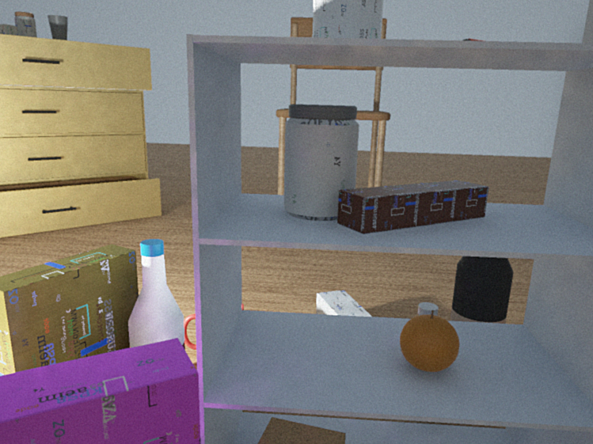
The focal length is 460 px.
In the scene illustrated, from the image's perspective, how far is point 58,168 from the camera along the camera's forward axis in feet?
5.907

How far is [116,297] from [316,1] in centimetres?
46.7

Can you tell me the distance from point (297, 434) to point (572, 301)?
1.283 ft

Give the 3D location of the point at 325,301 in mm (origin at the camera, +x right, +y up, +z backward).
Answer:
(62, -174, -1004)

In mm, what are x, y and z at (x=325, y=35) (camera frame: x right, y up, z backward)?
(29, 193, -480)

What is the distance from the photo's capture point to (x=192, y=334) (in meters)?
0.999

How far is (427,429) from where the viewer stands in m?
0.716

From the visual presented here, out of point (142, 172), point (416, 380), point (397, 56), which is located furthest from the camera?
point (142, 172)

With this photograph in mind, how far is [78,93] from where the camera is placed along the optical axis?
1.791 m

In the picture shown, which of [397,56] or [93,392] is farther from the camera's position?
[397,56]

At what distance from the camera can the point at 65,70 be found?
1.643m

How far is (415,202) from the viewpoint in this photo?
491mm

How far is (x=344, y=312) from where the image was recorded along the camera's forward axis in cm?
95.5

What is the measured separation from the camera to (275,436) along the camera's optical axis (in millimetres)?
628

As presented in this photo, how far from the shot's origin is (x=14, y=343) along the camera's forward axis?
53.7 cm

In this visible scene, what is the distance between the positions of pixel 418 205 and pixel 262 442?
0.379m

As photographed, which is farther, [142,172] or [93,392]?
[142,172]

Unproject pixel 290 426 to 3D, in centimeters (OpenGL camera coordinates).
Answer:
(-0.9, -28.7, -64.9)

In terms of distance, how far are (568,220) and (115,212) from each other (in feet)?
5.411

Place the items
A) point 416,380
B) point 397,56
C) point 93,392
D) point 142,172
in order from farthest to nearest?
point 142,172
point 416,380
point 397,56
point 93,392

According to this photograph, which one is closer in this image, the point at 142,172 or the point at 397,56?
the point at 397,56

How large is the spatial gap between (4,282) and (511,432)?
73.2 centimetres

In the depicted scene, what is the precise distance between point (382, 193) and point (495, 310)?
38.8 centimetres
